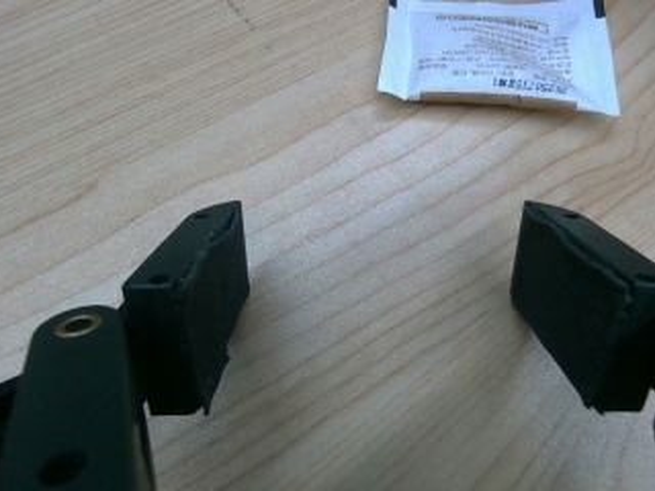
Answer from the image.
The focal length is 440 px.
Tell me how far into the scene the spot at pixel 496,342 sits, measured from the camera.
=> roughly 9.8 cm
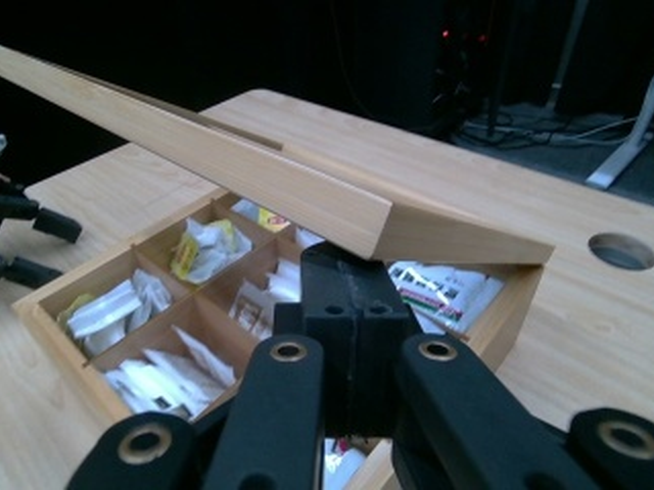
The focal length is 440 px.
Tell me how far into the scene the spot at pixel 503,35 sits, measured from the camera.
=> roughly 156.0 cm
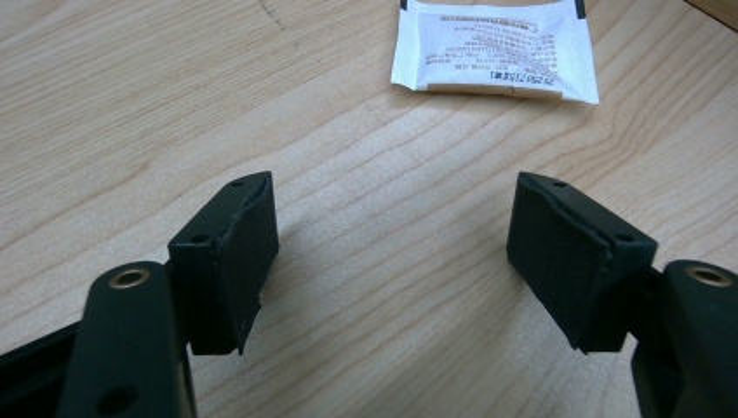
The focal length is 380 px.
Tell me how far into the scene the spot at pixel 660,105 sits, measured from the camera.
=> roughly 12.8 cm
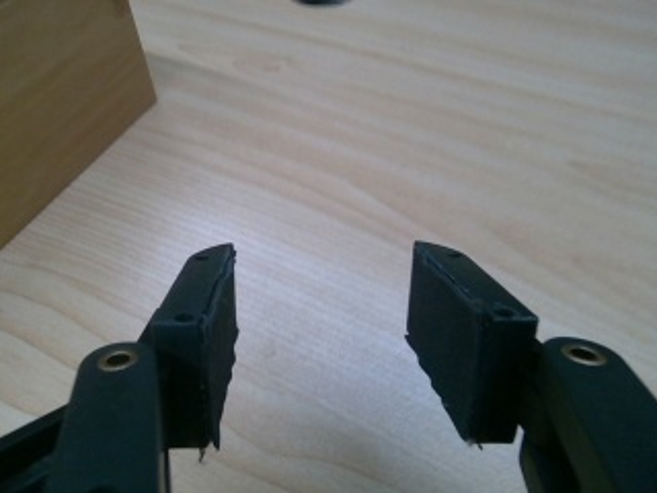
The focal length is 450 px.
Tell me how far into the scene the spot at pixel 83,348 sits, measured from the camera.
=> roughly 14.5 cm
